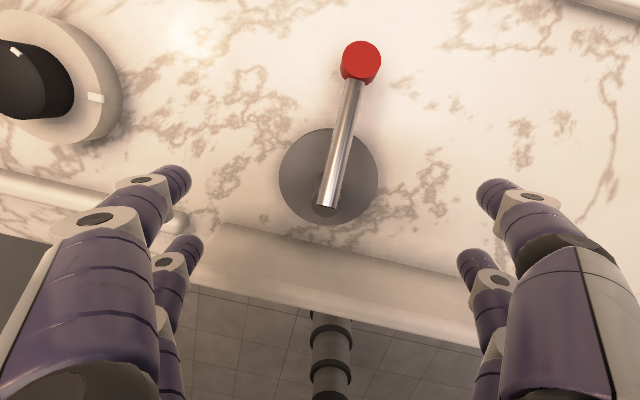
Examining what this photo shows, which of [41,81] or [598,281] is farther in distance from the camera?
[41,81]

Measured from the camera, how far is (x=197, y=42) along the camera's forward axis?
10.18 inches

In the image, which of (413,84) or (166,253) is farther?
(413,84)

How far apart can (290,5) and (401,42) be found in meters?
0.111

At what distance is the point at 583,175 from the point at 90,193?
0.579m

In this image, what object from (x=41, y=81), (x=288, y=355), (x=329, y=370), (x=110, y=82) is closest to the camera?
(x=41, y=81)

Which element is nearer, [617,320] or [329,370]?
[617,320]

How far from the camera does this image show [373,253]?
0.340 meters

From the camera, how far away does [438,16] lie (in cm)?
24.0

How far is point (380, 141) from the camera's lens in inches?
11.23

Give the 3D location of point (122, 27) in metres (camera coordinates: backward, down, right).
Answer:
(-0.257, -0.172, -0.197)

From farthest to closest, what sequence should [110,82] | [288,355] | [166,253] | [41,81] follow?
1. [288,355]
2. [110,82]
3. [41,81]
4. [166,253]

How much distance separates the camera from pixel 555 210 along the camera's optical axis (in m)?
0.128

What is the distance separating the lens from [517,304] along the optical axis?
0.079 meters

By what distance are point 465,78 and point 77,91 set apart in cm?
38.6

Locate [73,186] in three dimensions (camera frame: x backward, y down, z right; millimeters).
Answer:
(-323, -17, -309)

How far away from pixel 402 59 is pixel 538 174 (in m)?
0.201

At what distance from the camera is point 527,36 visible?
9.53 inches

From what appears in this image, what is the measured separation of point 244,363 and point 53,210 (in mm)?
1772

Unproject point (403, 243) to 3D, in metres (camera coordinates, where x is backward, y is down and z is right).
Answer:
(-0.332, 0.056, 0.107)

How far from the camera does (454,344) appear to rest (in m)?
1.568

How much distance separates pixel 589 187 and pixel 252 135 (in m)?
0.386

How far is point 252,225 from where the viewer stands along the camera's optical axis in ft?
1.095
